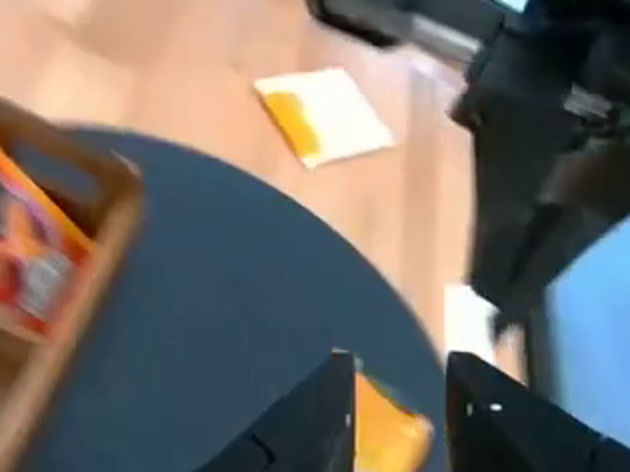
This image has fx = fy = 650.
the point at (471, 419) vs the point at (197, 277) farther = The point at (197, 277)
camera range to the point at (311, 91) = 46.3 cm
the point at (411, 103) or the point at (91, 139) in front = The point at (91, 139)
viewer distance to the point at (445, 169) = 49.3 cm
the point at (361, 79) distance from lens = 50.4 cm
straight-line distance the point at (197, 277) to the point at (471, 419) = 27.7 cm
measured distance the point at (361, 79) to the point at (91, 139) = 22.5 cm
